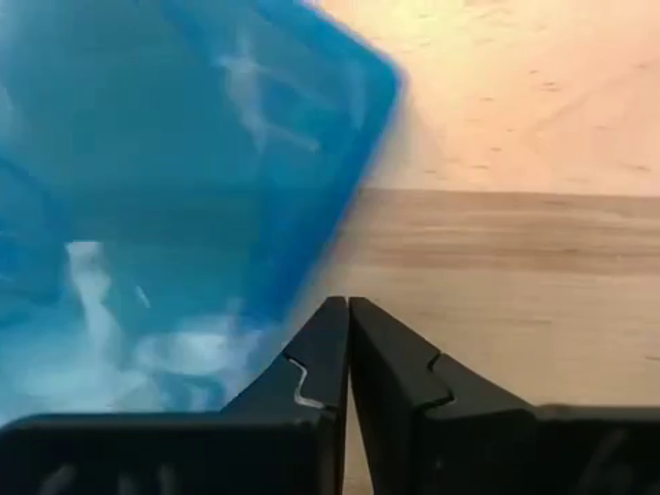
1. Quick sanity check: point (552, 274) more than 40 mm out from the camera? Answer in JSON.
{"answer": true}
2. Quick sanity check: point (259, 239) more than 64 mm out from the camera? Answer in JSON.
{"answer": true}
3. Quick sanity check: point (530, 109) more than 200 mm out from the camera? Answer in JSON.
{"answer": false}
4. Quick sanity check: point (0, 173) more than 230 mm out from the camera? Answer in JSON.
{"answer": false}
5. Quick sanity check: point (444, 297) more than 70 mm out from the camera? Answer in JSON.
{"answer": true}
6. Quick sanity check: point (274, 436) more than 20 mm out from the camera? Answer in JSON.
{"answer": true}
7. How far does the camera sit from point (304, 187)? (in millimeters) Answer in JSON.
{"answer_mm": 111}
8. How far does point (444, 297) sit from point (259, 239)? (in millimeters) Answer in JSON.
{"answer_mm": 48}
